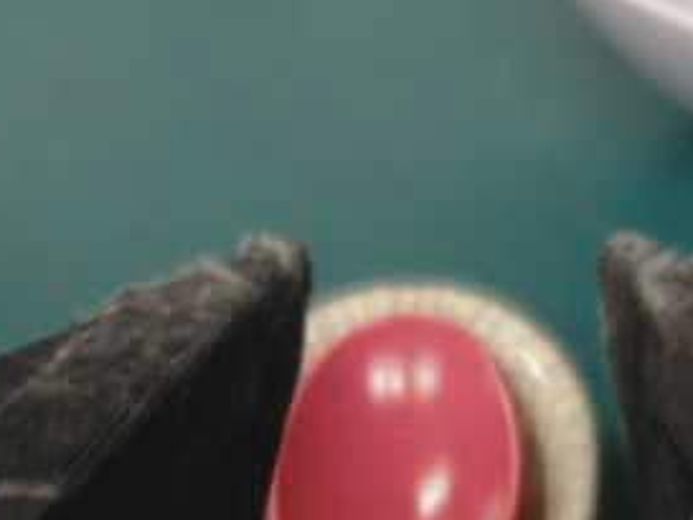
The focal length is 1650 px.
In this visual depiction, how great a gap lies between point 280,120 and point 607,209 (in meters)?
0.073

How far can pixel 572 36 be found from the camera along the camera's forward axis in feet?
1.146

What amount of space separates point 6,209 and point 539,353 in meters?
0.132

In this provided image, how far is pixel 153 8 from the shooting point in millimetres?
377

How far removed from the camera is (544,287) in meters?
0.297

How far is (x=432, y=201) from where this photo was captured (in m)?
0.318

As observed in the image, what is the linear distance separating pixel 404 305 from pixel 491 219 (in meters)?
0.059

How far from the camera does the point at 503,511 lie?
0.229 m

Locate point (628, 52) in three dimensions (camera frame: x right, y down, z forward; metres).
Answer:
(0.046, -0.034, 0.269)

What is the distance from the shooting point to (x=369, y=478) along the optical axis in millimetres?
237

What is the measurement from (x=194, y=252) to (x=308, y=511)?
92mm

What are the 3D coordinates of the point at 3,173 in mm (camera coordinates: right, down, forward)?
(-69, -18, 342)

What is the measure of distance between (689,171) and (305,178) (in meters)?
0.075

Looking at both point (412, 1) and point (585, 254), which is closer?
point (585, 254)

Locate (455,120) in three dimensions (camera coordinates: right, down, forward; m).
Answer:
(0.022, -0.028, 0.335)

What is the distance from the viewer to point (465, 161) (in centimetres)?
32.5

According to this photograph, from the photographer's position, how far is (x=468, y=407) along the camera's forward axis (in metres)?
0.241

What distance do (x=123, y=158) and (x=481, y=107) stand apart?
7.4 cm

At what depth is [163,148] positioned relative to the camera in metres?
0.340
